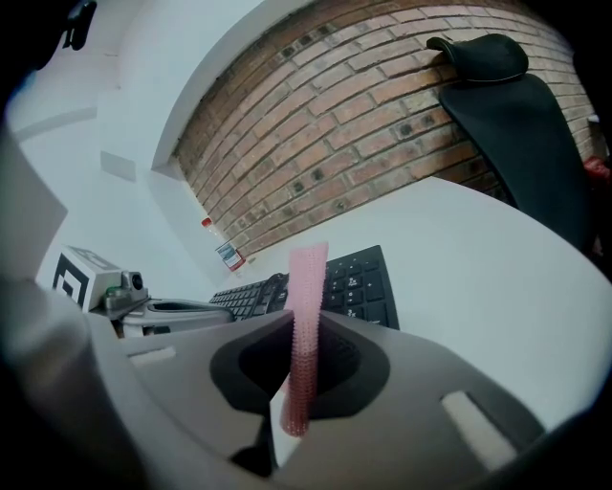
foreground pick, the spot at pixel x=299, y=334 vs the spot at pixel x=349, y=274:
the spot at pixel x=299, y=334
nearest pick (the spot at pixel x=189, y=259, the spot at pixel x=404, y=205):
the spot at pixel x=404, y=205
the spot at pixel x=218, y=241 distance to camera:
42 cm
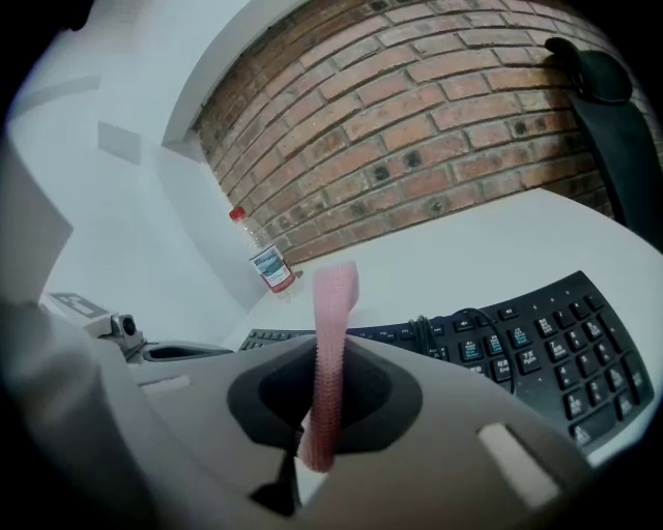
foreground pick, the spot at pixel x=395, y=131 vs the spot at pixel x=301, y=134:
the spot at pixel x=395, y=131
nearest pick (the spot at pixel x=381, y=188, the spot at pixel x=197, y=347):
the spot at pixel x=197, y=347
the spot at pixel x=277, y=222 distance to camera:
50 cm
